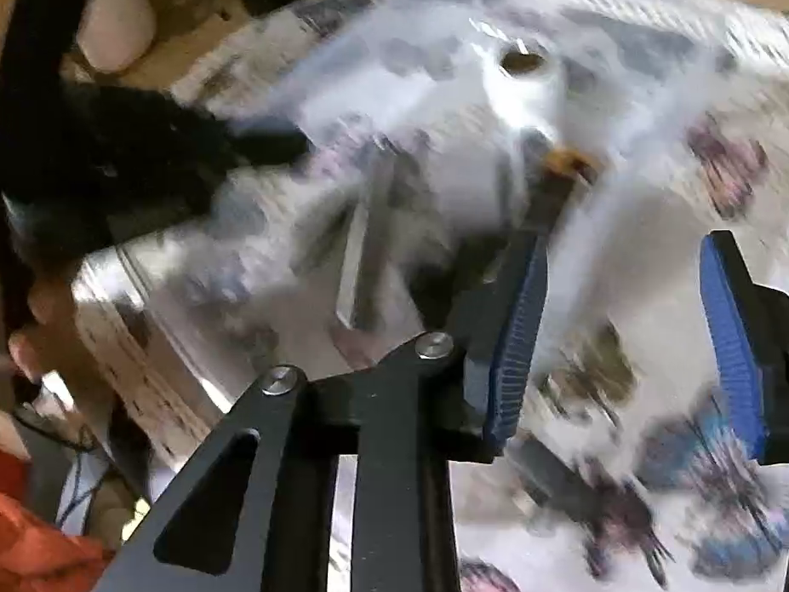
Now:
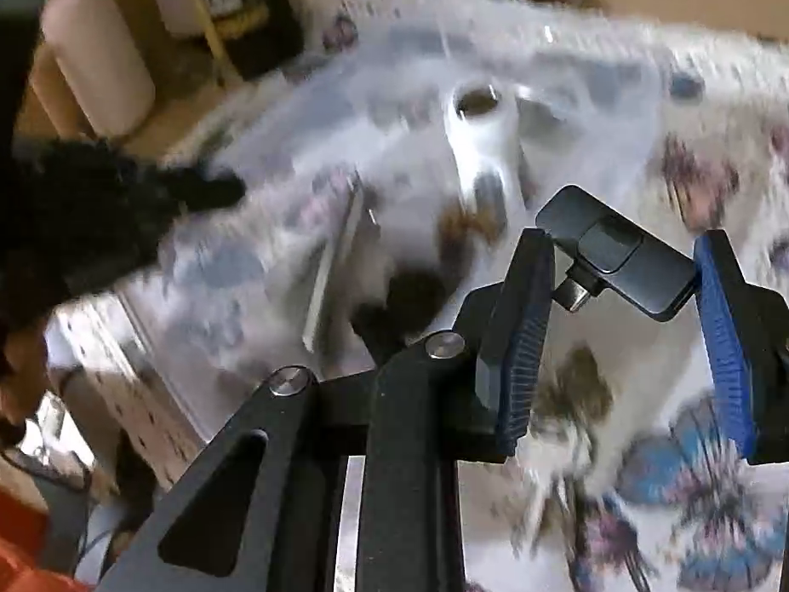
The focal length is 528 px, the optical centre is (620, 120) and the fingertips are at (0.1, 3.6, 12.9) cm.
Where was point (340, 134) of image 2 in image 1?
[355, 80]
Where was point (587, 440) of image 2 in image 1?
[608, 421]
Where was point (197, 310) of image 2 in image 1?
[194, 265]
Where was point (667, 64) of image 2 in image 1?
[702, 36]
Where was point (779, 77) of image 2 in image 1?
out of view
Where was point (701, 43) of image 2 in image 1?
[737, 18]
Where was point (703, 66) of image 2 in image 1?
[737, 42]
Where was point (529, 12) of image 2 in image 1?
out of view
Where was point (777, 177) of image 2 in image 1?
out of view
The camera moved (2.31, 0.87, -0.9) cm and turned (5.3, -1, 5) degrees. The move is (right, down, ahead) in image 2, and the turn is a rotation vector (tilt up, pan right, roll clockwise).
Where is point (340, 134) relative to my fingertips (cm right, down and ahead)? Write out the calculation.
Same point in image 1: (355, 80)
Lens distortion: too large to triangulate
Estimated depth ≈ 31.5 cm
Right of the camera ≈ -18.5 cm
Down from the camera ≈ 0.9 cm
From the fingertips = (right, down, depth) − fingertips = (-18.5, 0.9, 31.5) − (0.1, 3.6, 12.9) = (-18.6, -2.7, 18.6) cm
Would the fingertips close on that exact spot? no
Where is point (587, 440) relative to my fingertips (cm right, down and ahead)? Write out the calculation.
Same point in image 1: (608, 421)
Lens distortion: too large to triangulate
Estimated depth ≈ 18.4 cm
Right of the camera ≈ -1.3 cm
Down from the camera ≈ 12.9 cm
From the fingertips = (right, down, depth) − fingertips = (-1.3, 12.9, 18.4) − (0.1, 3.6, 12.9) = (-1.4, 9.3, 5.5) cm
Would the fingertips close on that exact spot? no
